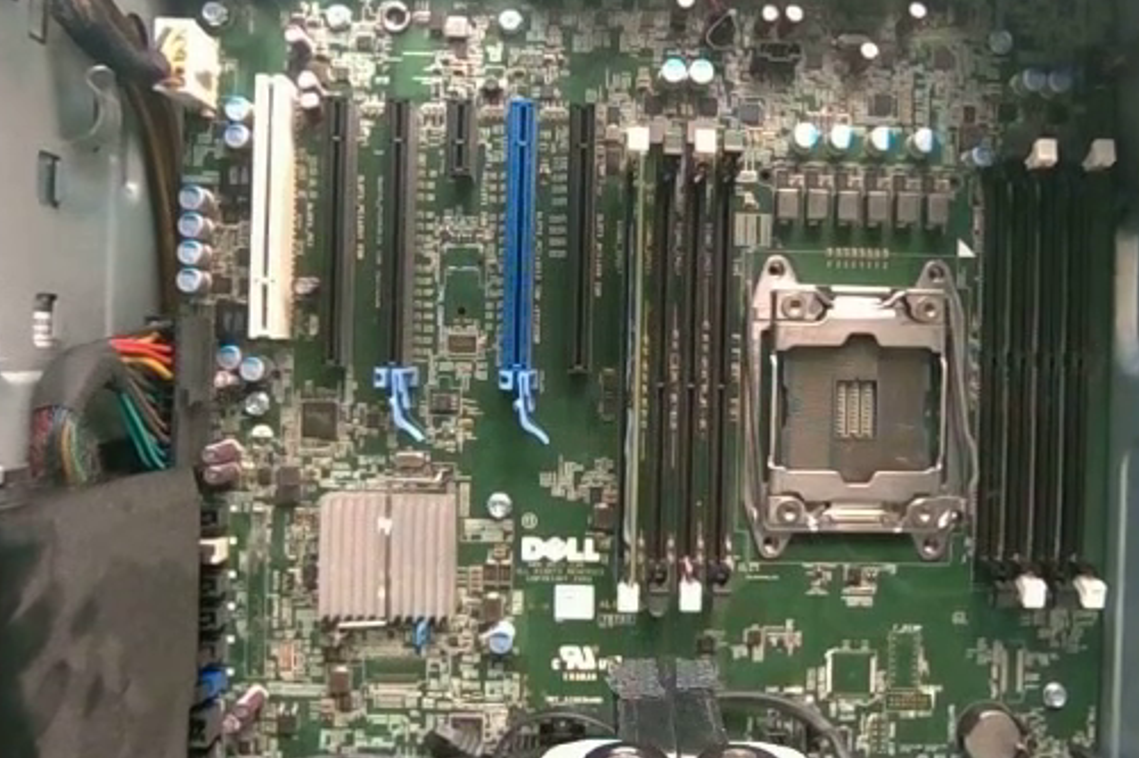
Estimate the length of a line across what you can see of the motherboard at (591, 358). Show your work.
Actual size: about 30.7 cm
Opposite edges: (213, 351), (1104, 369)
Size in the image = sqrt((1104 - 213)^2 + (369 - 351)^2) = 891 px
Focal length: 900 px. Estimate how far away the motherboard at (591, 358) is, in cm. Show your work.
Distance = focal length * actual size / size in the image = 900 * 30.7 / 891 = 31.0 cm
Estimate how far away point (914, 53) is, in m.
0.314
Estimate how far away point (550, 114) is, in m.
0.309
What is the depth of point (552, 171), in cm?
30.9
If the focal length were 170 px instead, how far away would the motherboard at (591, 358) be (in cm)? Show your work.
Distance = focal length * actual size / size in the image = 170 * 30.7 / 891 = 5.9 cm
